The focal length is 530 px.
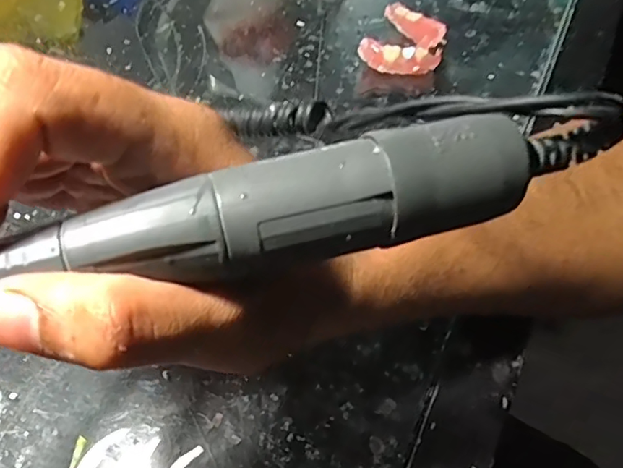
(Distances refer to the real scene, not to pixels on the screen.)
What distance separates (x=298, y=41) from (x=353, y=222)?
0.308 m

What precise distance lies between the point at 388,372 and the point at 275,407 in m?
0.056

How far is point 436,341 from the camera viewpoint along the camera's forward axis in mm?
259

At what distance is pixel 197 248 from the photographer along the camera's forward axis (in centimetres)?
11.9

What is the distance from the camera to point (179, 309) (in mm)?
118

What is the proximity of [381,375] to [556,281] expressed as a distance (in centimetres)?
8.1

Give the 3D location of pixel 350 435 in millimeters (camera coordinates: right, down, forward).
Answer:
(17, 90, 227)

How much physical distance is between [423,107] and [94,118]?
0.294 feet

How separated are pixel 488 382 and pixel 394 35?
26.3 centimetres

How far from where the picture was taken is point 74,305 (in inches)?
4.18

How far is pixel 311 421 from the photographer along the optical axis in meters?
0.230

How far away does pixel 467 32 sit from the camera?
1.359ft

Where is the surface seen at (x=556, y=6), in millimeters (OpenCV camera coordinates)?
(168, -155, 435)

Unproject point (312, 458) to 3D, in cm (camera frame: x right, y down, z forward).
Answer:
(0.0, 9.7, 21.9)

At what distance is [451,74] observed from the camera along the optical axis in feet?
1.272

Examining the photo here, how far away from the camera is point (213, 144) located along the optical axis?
0.449ft

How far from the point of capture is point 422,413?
23.9 centimetres

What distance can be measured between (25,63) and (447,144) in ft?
0.304
